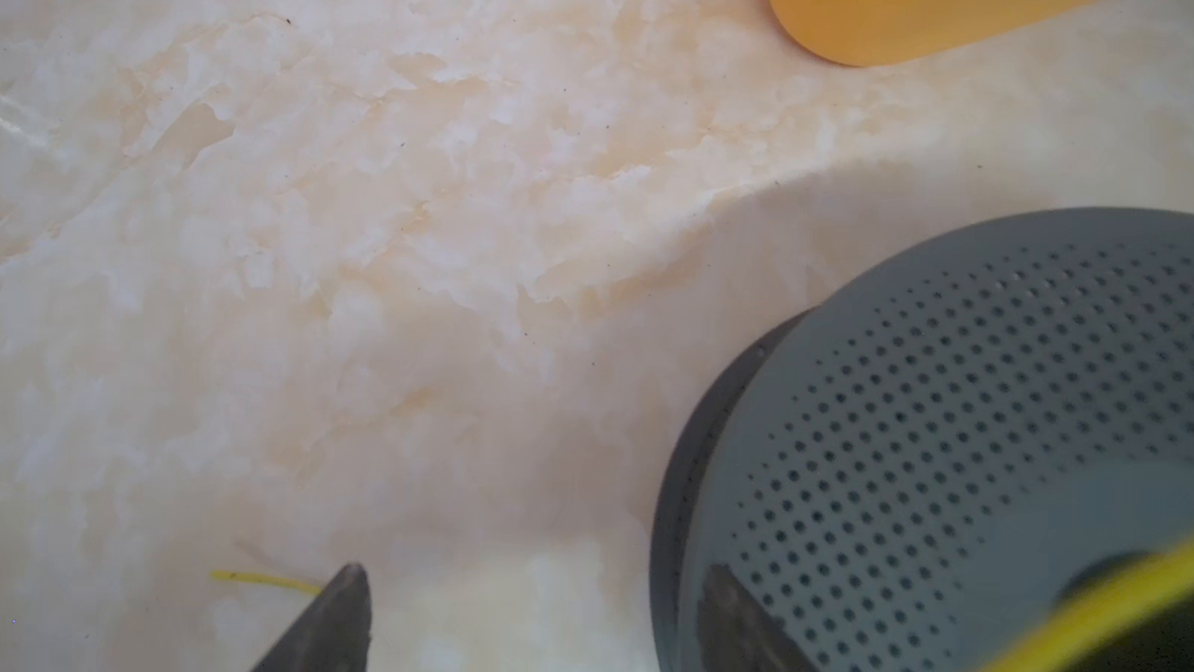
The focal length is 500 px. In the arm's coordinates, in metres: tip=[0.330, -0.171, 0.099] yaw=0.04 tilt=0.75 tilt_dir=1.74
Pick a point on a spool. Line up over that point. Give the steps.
Spool: at (993, 404)
Going straight down, the gripper lands at: (556, 531)
Gap right in the picture: about 0.104 m
Gap up in the picture: about 0.034 m
Picture right, in the arm's axes = (cos(yaw), sin(yaw)) = (cos(0.04), sin(0.04)) = (0.999, 0.040)
Picture up, in the arm's axes = (-sin(yaw), cos(yaw)) = (-0.040, 0.999)
Move = gap right * picture right + gap up * picture up = 0.104 * (0.999, 0.040) + 0.034 * (-0.040, 0.999) = (0.103, 0.038) m
New position = tip + move = (0.330, -0.171) + (0.103, 0.038) = (0.433, -0.133) m
Distance to move = sqrt(0.103^2 + 0.038^2) = 0.110 m
Lined up before moving (within 0.02 m)? 0.110 >= 0.02, so no
